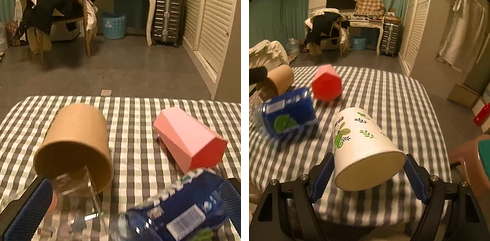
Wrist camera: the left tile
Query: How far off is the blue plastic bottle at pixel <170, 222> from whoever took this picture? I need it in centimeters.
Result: The depth is 14.6 centimeters.
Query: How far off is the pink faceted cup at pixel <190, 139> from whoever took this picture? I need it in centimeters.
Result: The depth is 24.0 centimeters.
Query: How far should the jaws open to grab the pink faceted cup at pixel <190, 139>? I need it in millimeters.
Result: Approximately 60 millimeters.
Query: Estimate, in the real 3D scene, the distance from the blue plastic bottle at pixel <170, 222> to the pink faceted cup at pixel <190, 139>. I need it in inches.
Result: Best guess: 4.6 inches.
